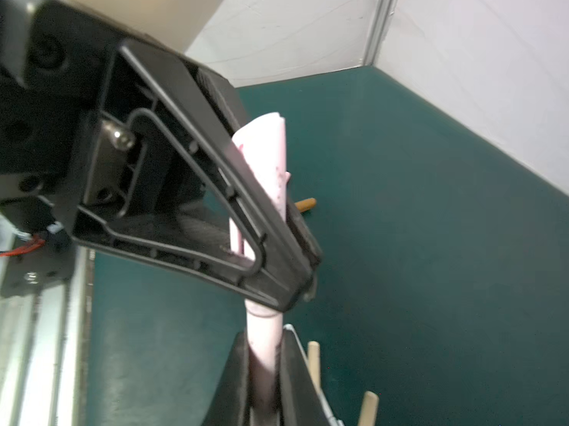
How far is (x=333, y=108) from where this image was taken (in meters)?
0.579

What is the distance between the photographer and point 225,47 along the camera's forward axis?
574 millimetres

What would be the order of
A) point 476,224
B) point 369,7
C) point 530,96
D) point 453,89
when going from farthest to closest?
point 369,7 > point 453,89 > point 530,96 > point 476,224

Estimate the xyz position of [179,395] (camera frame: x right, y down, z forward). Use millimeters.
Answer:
(-98, 157, 241)

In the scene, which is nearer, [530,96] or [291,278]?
[291,278]

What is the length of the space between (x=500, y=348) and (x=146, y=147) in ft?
1.254

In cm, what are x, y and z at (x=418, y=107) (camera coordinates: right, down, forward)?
(30.8, -23.1, 61.4)

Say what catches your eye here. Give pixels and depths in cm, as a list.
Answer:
- pink cap (276, 147): 7.8 cm

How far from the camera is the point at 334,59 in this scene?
28.50 inches

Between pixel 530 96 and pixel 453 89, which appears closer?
pixel 530 96

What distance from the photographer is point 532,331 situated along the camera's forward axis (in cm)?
31.5

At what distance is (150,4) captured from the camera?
82 millimetres

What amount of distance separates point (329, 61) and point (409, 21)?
0.660 ft

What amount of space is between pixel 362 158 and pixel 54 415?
50.2cm

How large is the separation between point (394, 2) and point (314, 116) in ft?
1.256

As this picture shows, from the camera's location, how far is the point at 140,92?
7.1 cm

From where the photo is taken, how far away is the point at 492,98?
1.735 ft

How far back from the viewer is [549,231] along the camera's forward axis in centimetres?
41.0
